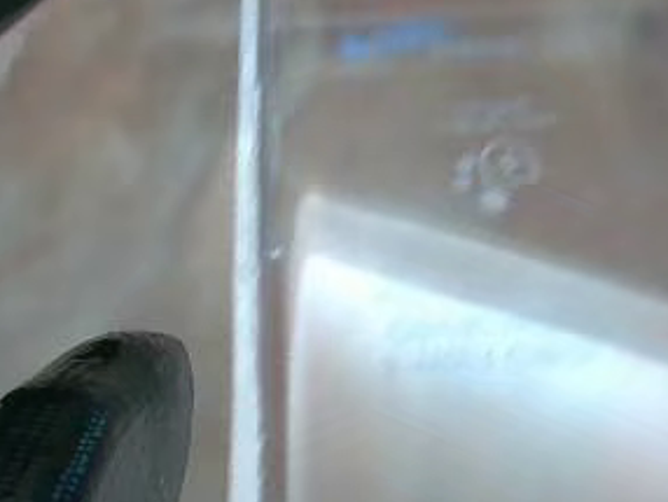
When point <108, 351> and point <178, 138> are compared by distance to the camera, the closer is point <108, 351>.
Of the two, point <181, 370> and point <110, 232>, the farther is point <110, 232>.
In this image, the depth of point <381, 239> is roughly 16 centimetres.
